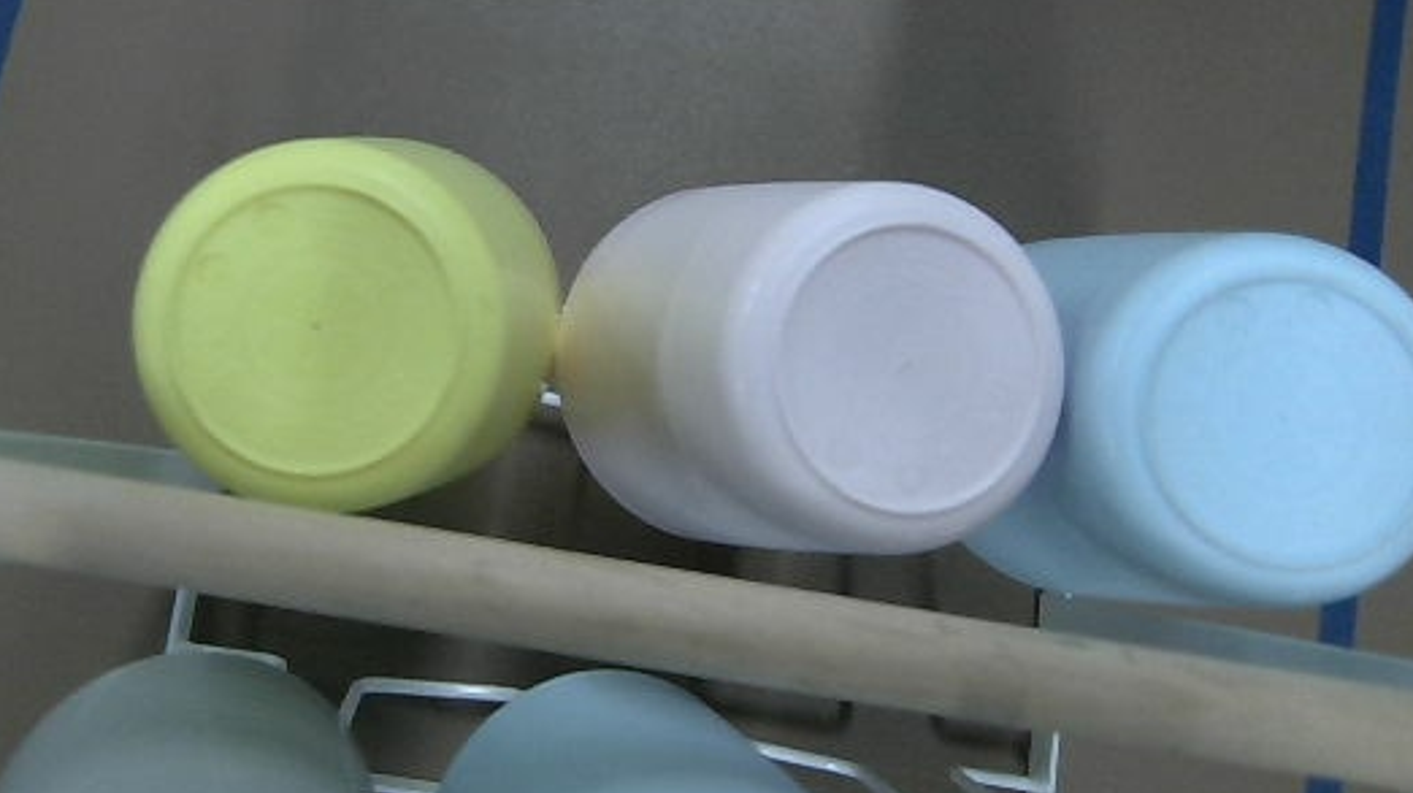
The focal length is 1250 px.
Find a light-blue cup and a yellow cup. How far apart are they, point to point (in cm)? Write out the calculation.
Light-blue cup: at (1232, 464), depth ≈ 18.9 cm
Yellow cup: at (347, 301), depth ≈ 18.9 cm
Difference across the image ≈ 13.6 cm
Depth difference = 18.9 - 18.9 = 0.0 cm
Straight-line distance = √(difference across the image² + depth difference²) = √(13.6² + 0.0²) = 13.6 cm
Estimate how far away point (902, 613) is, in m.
0.17
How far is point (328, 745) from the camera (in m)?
0.22
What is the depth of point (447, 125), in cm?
35.9
